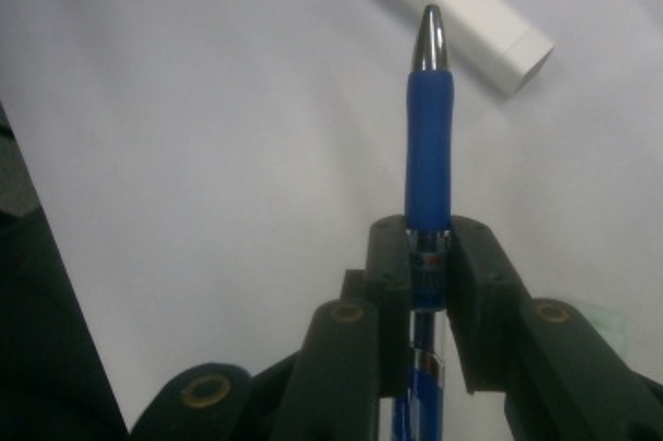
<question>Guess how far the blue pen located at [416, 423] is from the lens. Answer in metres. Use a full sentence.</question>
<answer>Relative to the camera, the blue pen located at [416, 423] sits at a depth of 0.088 m.</answer>
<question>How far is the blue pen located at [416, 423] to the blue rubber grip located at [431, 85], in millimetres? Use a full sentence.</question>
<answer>In the real scene, the blue pen located at [416, 423] and the blue rubber grip located at [431, 85] are separated by 73 mm, point to point.</answer>
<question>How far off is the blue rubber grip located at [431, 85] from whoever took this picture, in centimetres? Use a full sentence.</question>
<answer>Measured from the camera, the blue rubber grip located at [431, 85] is 8.5 cm away.</answer>
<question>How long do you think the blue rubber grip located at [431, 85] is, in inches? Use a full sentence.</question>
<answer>Measured along its longest side, the blue rubber grip located at [431, 85] is about 1.3 in.</answer>
